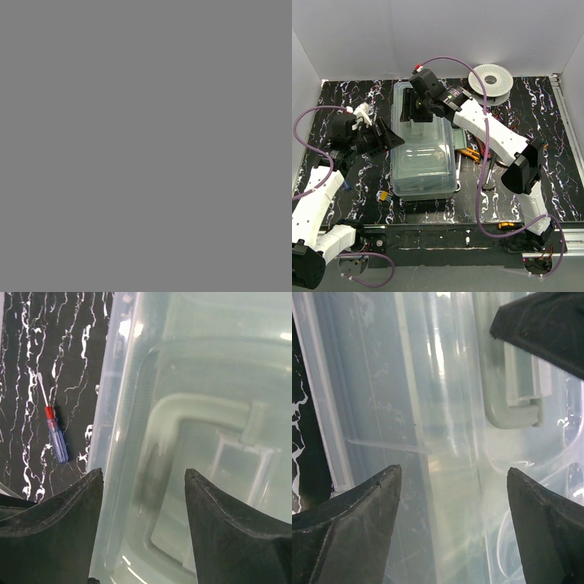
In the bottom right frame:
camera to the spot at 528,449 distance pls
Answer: Maybe 18.4 cm.
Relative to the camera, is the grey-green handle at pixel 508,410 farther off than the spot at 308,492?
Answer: No
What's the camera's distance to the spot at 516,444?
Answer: Maybe 17.6 cm.
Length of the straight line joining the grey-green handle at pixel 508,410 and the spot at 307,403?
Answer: That's roughly 22.2 cm.
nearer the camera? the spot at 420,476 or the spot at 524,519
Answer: I'd say the spot at 524,519.
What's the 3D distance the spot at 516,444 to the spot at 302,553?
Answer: That's roughly 14.6 cm.
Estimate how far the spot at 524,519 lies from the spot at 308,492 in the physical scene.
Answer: roughly 25.8 cm
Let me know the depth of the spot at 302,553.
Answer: Roughly 5.7 cm from the viewpoint.
